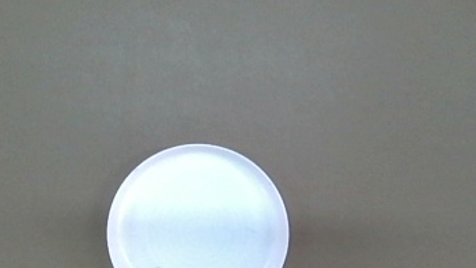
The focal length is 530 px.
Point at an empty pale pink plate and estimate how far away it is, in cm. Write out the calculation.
Location: (197, 231)
Edge pixels: (106, 233), (289, 233)
Size in the image = 289 - 106 = 183 px
Real size: about 18.6 cm
Distance from the camera = focal length * real size / size in the image = 530 * 18.6 / 183 = 53.9 cm
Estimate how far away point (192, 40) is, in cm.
52.9
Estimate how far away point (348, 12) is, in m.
0.526
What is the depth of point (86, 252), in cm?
55.8
